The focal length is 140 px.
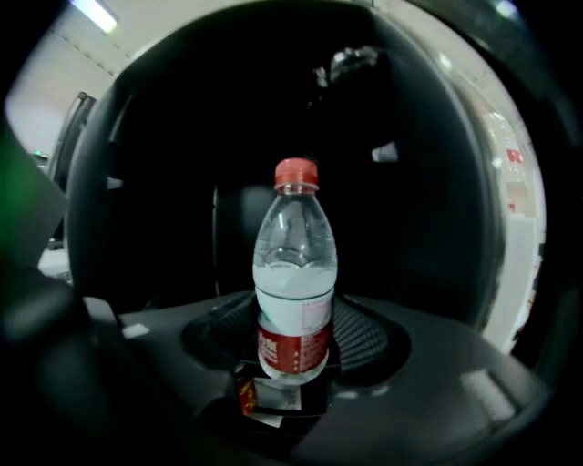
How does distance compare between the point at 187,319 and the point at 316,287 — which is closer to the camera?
the point at 187,319

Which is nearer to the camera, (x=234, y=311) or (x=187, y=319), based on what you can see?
(x=187, y=319)

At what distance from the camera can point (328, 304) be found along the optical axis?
0.266ft

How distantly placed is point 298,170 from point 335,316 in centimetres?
10.1

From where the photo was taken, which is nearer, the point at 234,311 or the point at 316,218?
the point at 234,311

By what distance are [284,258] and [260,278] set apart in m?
0.02

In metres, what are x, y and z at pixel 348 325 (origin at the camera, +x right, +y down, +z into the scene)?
(0.032, 0.055, 0.066)

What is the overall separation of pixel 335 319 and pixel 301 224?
68 mm

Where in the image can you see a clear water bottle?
(294,272)

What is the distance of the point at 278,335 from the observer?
7.5 cm

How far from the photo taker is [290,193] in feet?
0.30

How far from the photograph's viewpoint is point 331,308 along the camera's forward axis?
85 mm

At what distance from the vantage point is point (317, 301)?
76mm

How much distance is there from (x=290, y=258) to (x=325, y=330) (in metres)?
0.06

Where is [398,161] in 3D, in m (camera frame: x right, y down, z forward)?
(0.069, -0.044, 0.071)

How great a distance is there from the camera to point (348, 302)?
2.74 inches

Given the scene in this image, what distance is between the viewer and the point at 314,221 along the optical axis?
0.08 m

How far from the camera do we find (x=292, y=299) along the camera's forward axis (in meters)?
0.07
